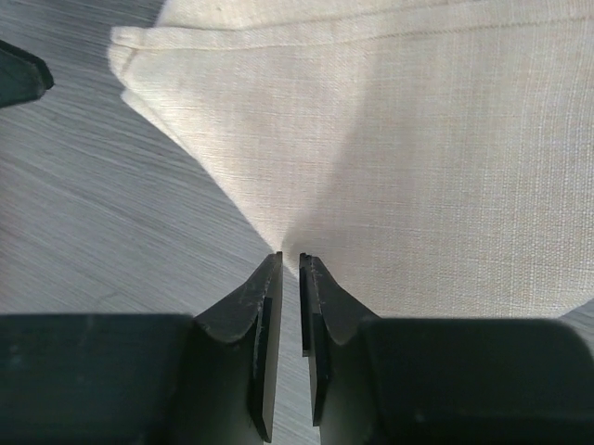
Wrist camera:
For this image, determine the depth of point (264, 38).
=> That's 16.0 cm.
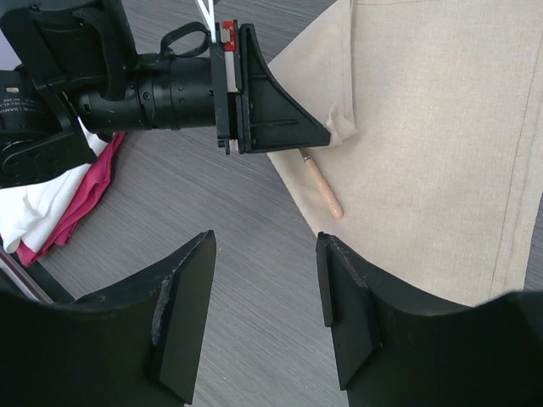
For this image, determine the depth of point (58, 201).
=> That's 45.4 cm.
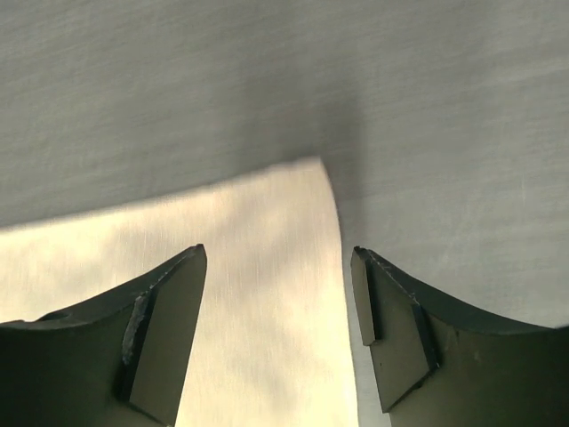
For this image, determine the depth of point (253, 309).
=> That's 22.0 cm.
